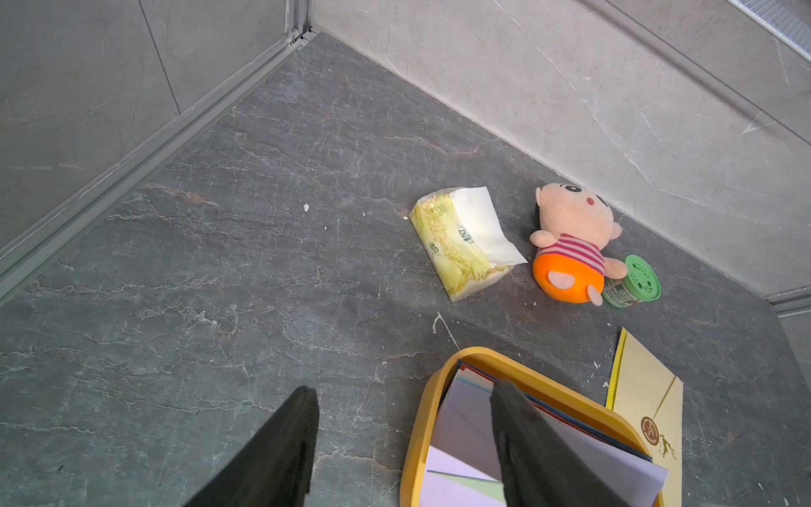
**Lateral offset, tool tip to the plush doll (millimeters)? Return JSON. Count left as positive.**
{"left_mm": -243}

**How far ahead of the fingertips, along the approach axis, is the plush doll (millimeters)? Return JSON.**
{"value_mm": 300}

